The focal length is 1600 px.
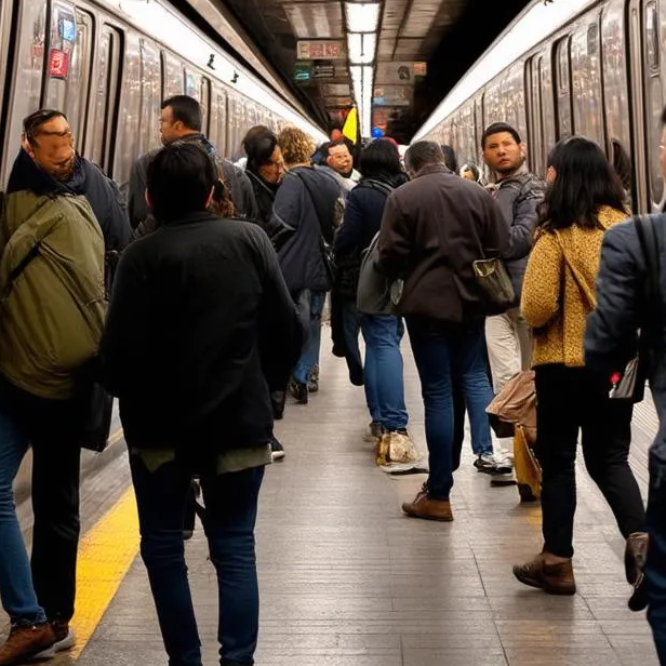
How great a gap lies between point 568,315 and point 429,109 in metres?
41.8

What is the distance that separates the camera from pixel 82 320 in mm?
5153

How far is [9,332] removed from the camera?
5.11m

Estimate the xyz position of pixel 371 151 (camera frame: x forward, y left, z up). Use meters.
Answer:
(8.78, -0.21, 1.00)

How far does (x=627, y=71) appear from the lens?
9263mm

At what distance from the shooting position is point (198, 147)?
15.4ft

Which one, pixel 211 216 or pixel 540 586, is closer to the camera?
pixel 211 216

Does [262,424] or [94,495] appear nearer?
[262,424]

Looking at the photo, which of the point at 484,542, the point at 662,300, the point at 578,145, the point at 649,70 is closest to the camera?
the point at 662,300

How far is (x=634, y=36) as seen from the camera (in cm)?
906

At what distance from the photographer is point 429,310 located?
7207 millimetres

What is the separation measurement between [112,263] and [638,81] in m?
3.72

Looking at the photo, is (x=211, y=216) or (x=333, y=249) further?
(x=333, y=249)

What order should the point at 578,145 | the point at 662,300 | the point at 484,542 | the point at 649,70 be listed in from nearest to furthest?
the point at 662,300 < the point at 578,145 < the point at 484,542 < the point at 649,70

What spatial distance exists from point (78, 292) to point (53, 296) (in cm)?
8

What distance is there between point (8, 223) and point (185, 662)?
1.57m

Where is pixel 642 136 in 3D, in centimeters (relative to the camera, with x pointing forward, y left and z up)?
(897, -174, 110)

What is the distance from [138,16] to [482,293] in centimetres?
445

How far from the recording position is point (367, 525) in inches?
290

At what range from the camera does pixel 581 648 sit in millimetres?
5446

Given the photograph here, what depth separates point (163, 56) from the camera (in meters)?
12.3

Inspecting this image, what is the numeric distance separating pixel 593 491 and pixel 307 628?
115 inches

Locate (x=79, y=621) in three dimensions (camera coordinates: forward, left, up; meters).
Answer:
(5.82, 0.92, -1.04)
